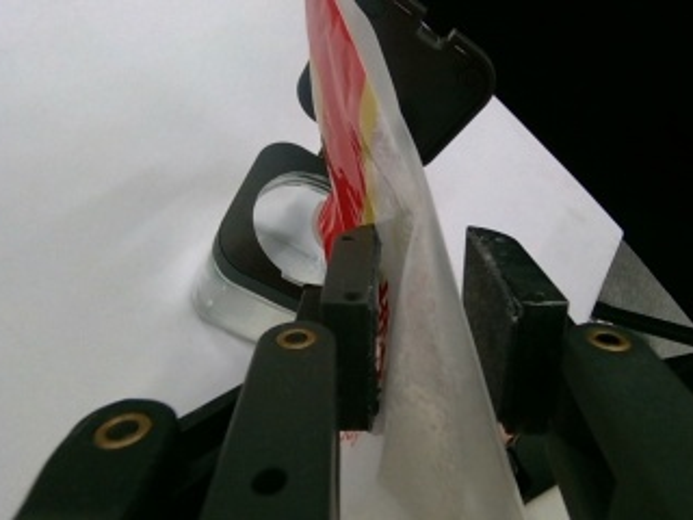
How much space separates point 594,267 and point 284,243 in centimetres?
29.0

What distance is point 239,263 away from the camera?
0.20 meters

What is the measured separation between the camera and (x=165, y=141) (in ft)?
0.96

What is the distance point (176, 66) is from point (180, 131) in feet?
0.16

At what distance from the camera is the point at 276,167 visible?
0.720 ft

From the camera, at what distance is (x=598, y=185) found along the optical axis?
1130mm

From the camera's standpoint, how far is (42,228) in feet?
0.81

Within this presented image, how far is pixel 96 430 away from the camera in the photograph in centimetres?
6.1

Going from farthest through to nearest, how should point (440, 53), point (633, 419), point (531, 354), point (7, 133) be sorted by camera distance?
point (7, 133)
point (440, 53)
point (531, 354)
point (633, 419)

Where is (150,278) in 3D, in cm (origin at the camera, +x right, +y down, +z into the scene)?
(-10.5, 1.0, 25.9)

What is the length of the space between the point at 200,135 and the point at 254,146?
0.113 feet

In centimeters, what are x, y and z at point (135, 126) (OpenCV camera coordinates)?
(-12.5, -7.9, 28.7)

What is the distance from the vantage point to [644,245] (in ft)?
3.88

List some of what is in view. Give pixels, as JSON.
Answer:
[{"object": "packet", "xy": [425, 358]}]

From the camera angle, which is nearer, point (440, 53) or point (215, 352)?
point (440, 53)

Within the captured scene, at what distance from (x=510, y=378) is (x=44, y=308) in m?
0.23

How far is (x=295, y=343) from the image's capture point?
7.7cm

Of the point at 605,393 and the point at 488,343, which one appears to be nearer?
the point at 605,393
